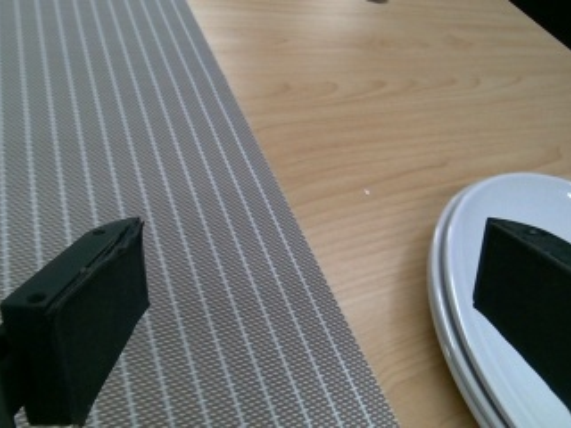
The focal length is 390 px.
[request] Compare pixel (111, 172) with pixel (545, 370): which one is closer to the camera? Answer in a sentence.
[reply] It looks like pixel (545, 370) is nearer.
[request] Camera distance of pixel (215, 20)? Give it in centimeters. Tell me briefly.
[reply] Looks like 32.2 centimeters.
[request] How far is pixel (545, 370) from pixel (215, 20)? Give it in centimeters. Tell me briefly.
[reply] approx 33.1 centimeters
